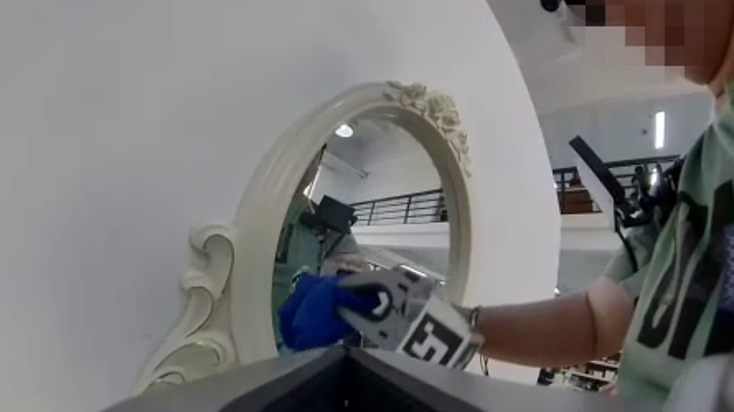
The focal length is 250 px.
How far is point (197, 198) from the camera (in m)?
0.267
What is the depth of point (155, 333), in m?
0.234
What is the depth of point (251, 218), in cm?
27.9
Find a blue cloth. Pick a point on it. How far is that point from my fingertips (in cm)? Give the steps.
Where the fingertips would meet: at (361, 339), depth ≈ 11.0 cm
Blue cloth: at (307, 318), depth ≈ 32.8 cm
Ahead = object depth - fingertip depth = 32.8 - 11.0 = 21.8 cm
Right of the fingertips ≈ -5.8 cm
Down from the fingertips ≈ 7.6 cm
Total distance = √(ahead² + right² + down²) = √(21.8² + (-5.8)² + 7.6²) = 23.8 cm
